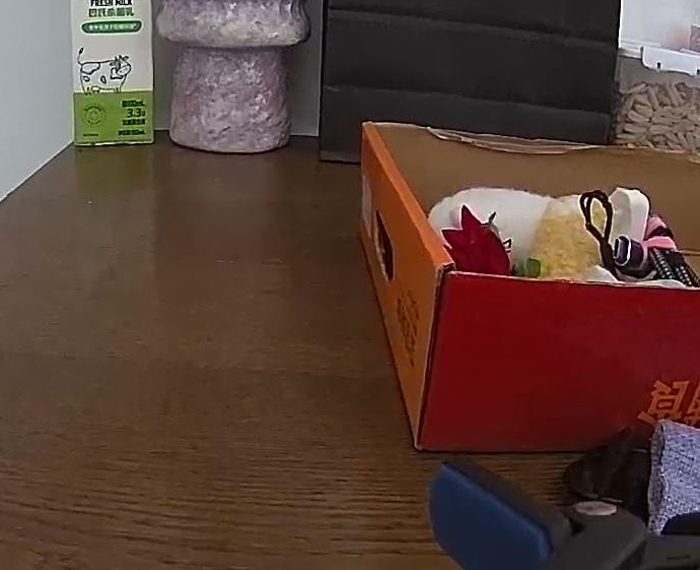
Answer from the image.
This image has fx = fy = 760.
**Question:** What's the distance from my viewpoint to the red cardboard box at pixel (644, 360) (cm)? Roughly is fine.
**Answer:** about 26 centimetres

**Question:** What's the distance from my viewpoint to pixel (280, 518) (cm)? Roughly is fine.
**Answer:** about 24 centimetres

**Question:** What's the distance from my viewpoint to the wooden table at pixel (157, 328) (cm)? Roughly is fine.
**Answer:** about 35 centimetres

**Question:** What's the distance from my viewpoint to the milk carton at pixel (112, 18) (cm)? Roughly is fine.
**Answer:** about 61 centimetres

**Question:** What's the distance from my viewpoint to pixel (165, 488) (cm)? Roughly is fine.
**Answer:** about 24 centimetres

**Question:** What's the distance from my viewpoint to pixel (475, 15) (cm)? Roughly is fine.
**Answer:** about 61 centimetres

